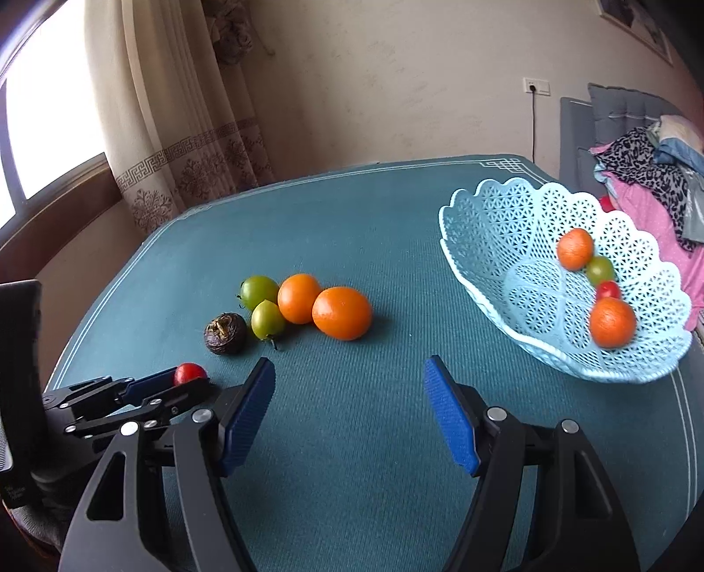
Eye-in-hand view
Prompt: Is the point at (538, 363) set back farther from the camera than the point at (284, 307)?
Response: no

Prompt: Is the point at (293, 119) set back farther from the camera than the point at (345, 375)?
Response: yes

Prompt: Is the point at (202, 234) set back farther from the camera than the point at (439, 379)?
Response: yes

Prompt: How far would I have to move to get from the point at (284, 307) to the point at (568, 261) in a straight line in cm? Digits only.
Response: 24.0

Prompt: Find the real distance, not the image one, between the point at (202, 234) and the point at (538, 363). Measure in cm. Digits only.
Response: 48.2

Prompt: Let me know the depth of the point at (568, 261). Measure in cm. Digits only.
Response: 17.2

